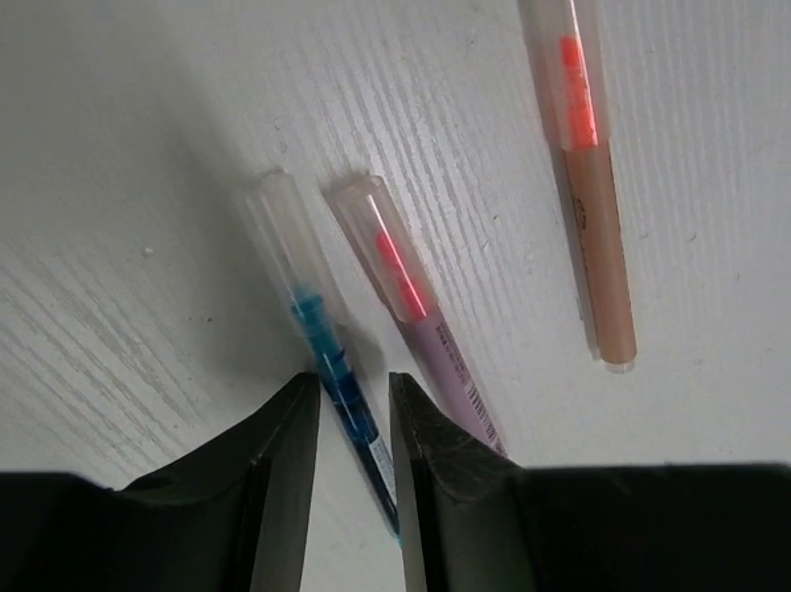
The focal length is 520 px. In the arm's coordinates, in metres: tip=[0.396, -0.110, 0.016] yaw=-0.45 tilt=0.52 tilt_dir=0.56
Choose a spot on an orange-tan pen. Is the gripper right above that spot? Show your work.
Orange-tan pen: at (566, 20)
Going straight down, the gripper lands at: (351, 380)
Offset right in the image ~ 0.055 m
Offset up in the image ~ 0.092 m
Image right, in the arm's axes = (cos(yaw), sin(yaw)) = (cos(-0.45), sin(-0.45)) = (0.900, -0.435)
Image up, in the arm's axes = (-sin(yaw), cos(yaw)) = (0.435, 0.900)
Move = offset right * image right + offset up * image up = 0.055 * (0.900, -0.435) + 0.092 * (0.435, 0.900) = (0.090, 0.059) m
New position = tip + move = (0.396, -0.110) + (0.090, 0.059) = (0.486, -0.051) m
Distance to move = sqrt(0.090**2 + 0.059**2) = 0.108 m
Lined up (within 0.02 m)? 0.108 >= 0.02, so no
